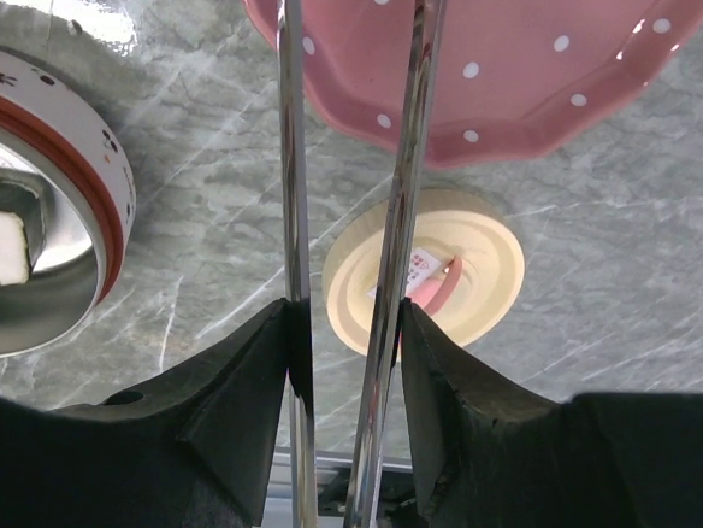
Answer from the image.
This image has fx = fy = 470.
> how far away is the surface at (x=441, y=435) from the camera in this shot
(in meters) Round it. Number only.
0.07
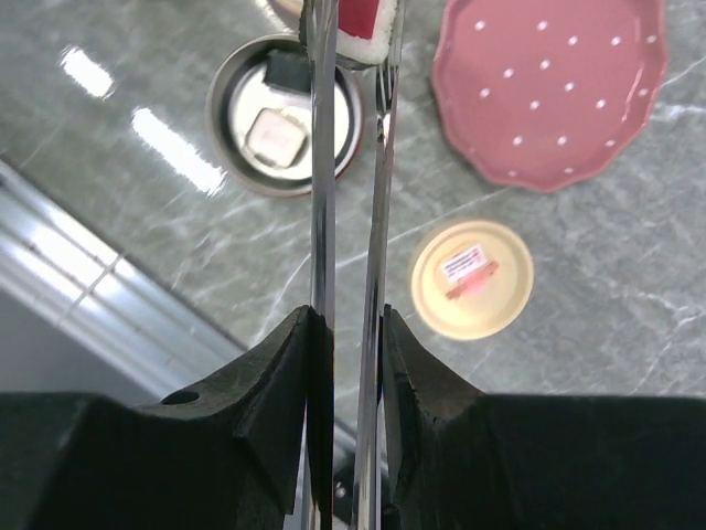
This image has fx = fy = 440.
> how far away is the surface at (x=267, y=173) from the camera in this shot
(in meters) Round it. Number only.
0.35
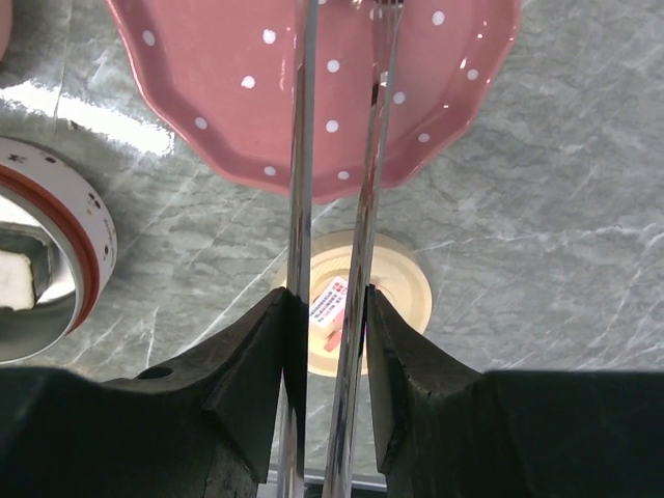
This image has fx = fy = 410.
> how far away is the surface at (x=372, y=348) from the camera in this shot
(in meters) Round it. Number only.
0.12
